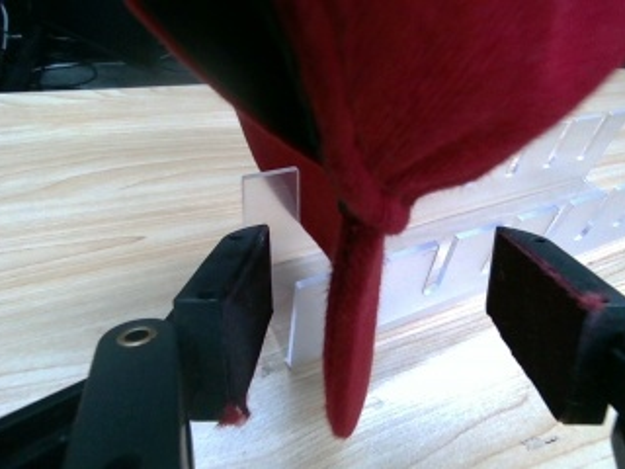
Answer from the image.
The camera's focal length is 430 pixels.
The picture puts the surface at [584, 325] at a depth of 3 inches.
The picture puts the surface at [235, 245] at a depth of 4 inches.
The picture puts the surface at [604, 403] at a depth of 3 inches.
The picture puts the surface at [131, 448] at a depth of 2 inches.
